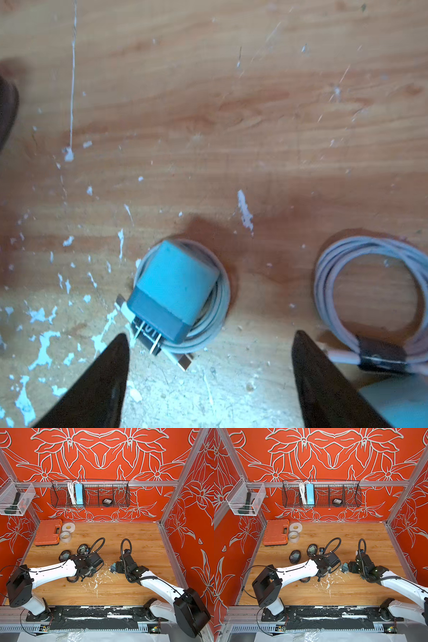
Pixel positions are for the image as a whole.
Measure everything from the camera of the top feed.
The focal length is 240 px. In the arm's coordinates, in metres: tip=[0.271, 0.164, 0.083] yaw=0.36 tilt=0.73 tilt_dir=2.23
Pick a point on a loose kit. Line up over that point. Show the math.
Loose kit: pixel (173, 292)
Going straight down, the gripper lands at: (241, 314)
Error right in the image ≈ -0.034 m
Error up in the image ≈ 0.015 m
Image right, in the arm's axes = (cos(yaw), sin(yaw)) = (cos(0.36), sin(0.36)) = (0.936, 0.352)
Image up, in the arm's axes = (-sin(yaw), cos(yaw)) = (-0.352, 0.936)
Move = error right × image right + error up × image up = -0.034 × (0.936, 0.352) + 0.015 × (-0.352, 0.936) = (-0.037, 0.002) m
New position = tip + move = (0.271, 0.164) + (-0.037, 0.002) = (0.234, 0.166) m
Distance to move = √((-0.037)² + 0.002²) = 0.037 m
Lined up before moving (within 0.02 m)? 0.037 ≥ 0.02, so no
